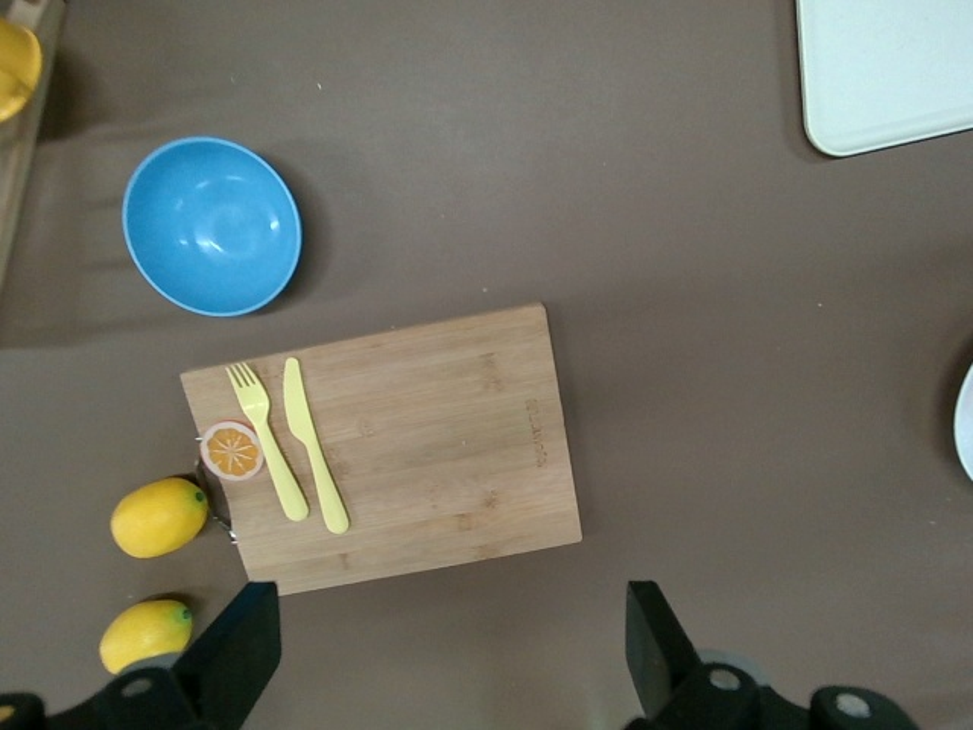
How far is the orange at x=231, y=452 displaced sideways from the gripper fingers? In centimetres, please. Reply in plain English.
The lateral shift required before the jaws line up with the orange at x=231, y=452 is 22.9 centimetres to the left.

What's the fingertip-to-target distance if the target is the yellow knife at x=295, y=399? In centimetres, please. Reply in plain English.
Distance from the claw tips to the yellow knife at x=295, y=399 is estimated at 40.5 centimetres.

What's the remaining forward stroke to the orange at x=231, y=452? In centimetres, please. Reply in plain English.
Counting only the direction the gripper points, the orange at x=231, y=452 is ahead of the jaw tips by 37.3 centimetres.

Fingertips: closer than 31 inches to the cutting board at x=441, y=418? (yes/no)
Yes

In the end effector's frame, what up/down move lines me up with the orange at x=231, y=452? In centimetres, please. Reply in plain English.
For the arm to point straight at the orange at x=231, y=452, its up/down shift in gripper coordinates is 4.5 centimetres down.

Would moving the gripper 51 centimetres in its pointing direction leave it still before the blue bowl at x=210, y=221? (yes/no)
No

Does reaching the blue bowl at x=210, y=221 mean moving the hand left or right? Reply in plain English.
With the gripper as reference, the blue bowl at x=210, y=221 sits to the left.

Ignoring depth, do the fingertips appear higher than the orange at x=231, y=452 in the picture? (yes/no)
No.

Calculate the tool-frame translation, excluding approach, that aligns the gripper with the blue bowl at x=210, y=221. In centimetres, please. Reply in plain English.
The alignment correction needed for the blue bowl at x=210, y=221 in the gripper's own frame is 22.6 centimetres to the left and 15.9 centimetres up.

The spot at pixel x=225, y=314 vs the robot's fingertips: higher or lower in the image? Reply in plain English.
The spot at pixel x=225, y=314 is higher in the image.

